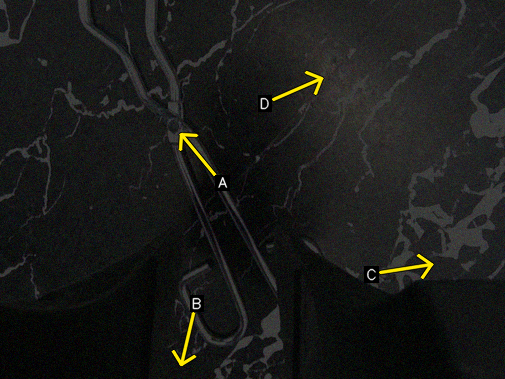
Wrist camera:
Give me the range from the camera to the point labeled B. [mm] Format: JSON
{"answer_mm": 196}
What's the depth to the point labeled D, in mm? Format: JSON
{"answer_mm": 146}
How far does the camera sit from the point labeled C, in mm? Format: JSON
{"answer_mm": 167}
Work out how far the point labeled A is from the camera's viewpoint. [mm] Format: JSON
{"answer_mm": 155}
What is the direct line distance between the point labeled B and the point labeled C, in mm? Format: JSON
{"answer_mm": 148}
